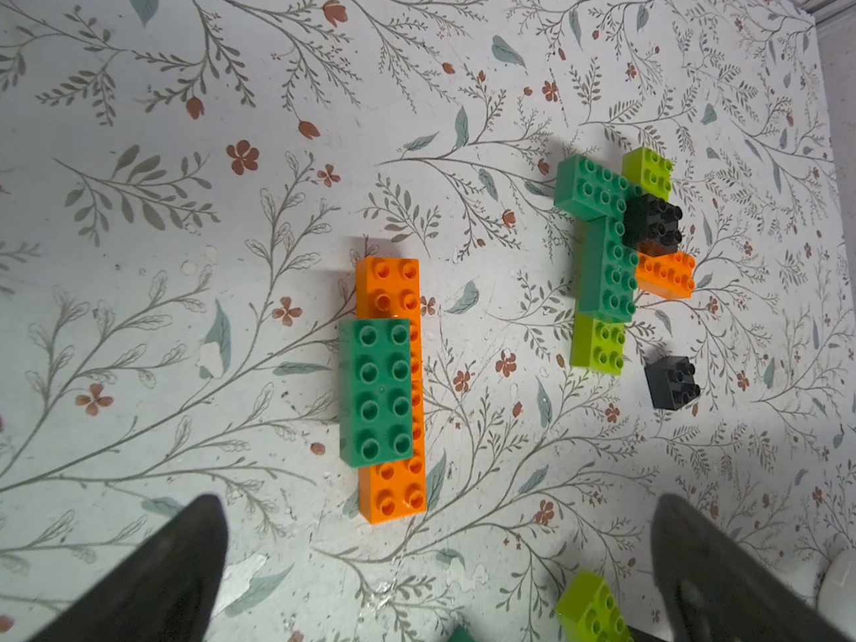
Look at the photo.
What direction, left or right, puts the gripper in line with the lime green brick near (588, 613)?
right
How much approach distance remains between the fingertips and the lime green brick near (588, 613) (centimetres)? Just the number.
9.2
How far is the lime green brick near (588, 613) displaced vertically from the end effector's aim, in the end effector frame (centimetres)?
21.7 down
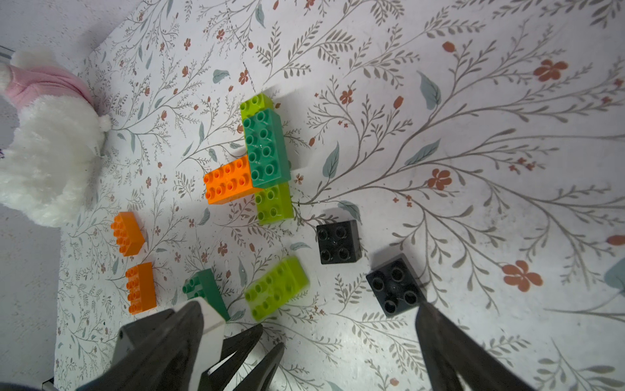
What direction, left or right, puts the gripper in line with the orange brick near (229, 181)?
left
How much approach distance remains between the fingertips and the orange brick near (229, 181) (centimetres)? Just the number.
14.0
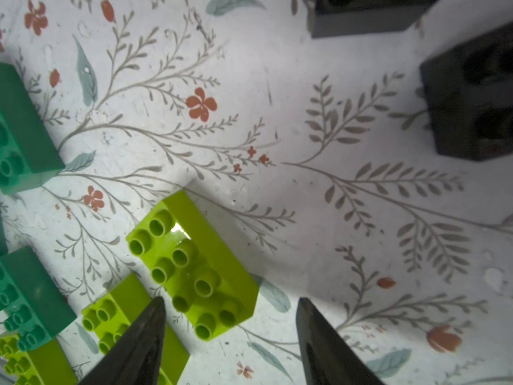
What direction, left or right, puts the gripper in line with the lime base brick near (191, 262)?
left
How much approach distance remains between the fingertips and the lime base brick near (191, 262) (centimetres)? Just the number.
1.3
